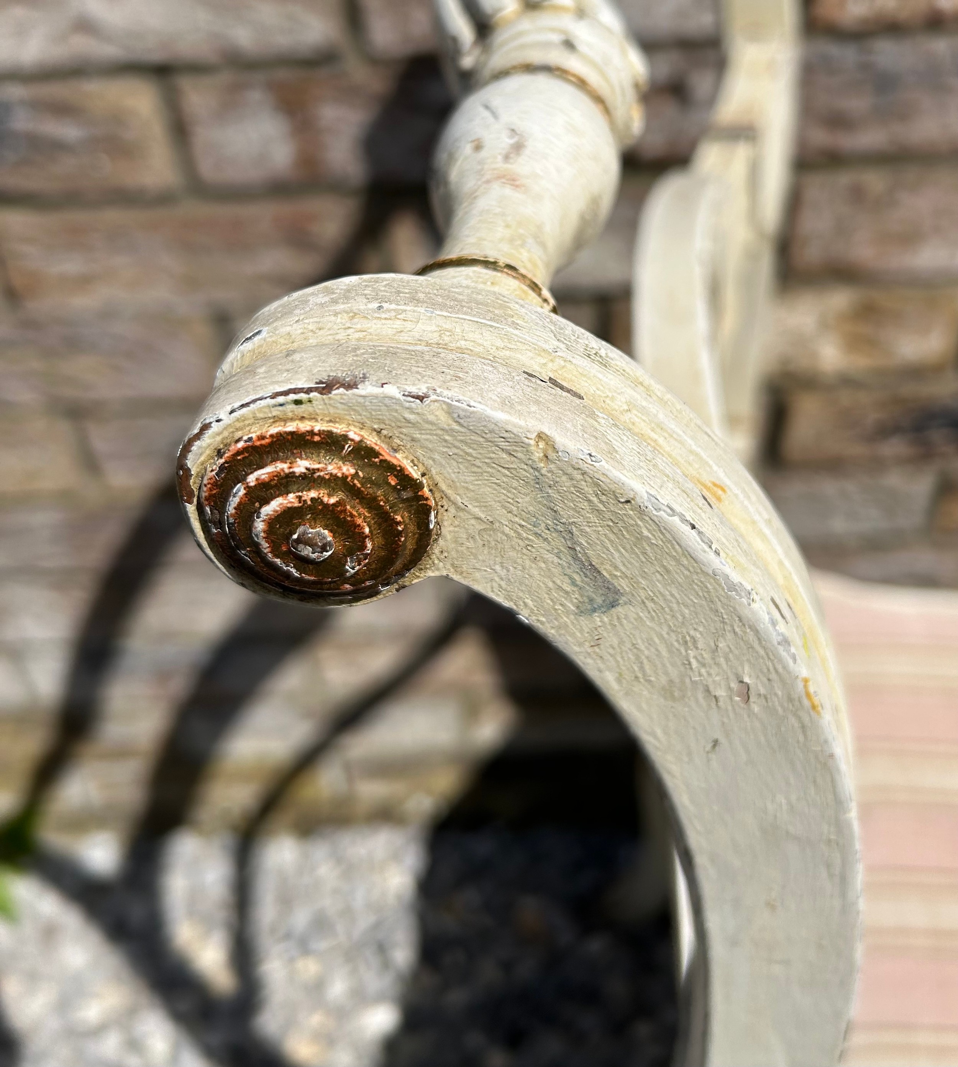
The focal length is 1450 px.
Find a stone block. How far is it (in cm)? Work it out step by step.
Position in the image: (313, 126)
Opposite edges: (187, 128), (441, 122)
Apparent size = √((441 − 187)² + (128 − 122)²) = 254 px
Actual size ≈ 18.0 cm
Distance = focal length × actual size ÷ apparent size = 1450 × 18.0 ÷ 254 = 102.8 cm
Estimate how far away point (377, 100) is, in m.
1.015
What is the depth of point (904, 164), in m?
1.065
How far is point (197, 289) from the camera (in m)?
1.107
